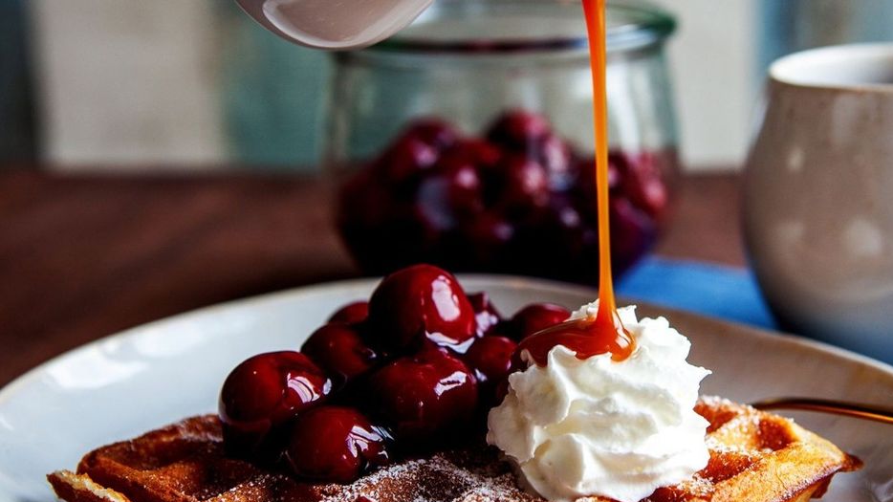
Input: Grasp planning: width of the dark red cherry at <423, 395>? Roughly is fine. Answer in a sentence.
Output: Side to side, the width of the dark red cherry at <423, 395> is about 22 millimeters.
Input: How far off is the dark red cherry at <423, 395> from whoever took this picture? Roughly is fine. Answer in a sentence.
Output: The dark red cherry at <423, 395> has a depth from the camera of 354 millimeters.
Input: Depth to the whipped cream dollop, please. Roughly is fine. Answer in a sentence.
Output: The whipped cream dollop lies at roughly 348 millimeters from the camera.
